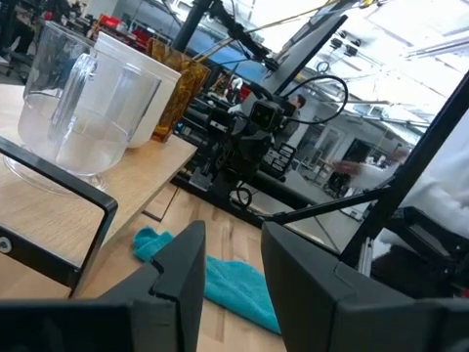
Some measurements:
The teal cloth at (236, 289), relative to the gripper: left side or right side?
right
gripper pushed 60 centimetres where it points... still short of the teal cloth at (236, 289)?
no
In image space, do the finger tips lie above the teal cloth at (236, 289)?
yes
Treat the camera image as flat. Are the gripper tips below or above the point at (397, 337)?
above
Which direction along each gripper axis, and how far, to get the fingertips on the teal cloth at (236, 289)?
3.4 centimetres to the right, 25.3 centimetres down and 28.0 centimetres forward
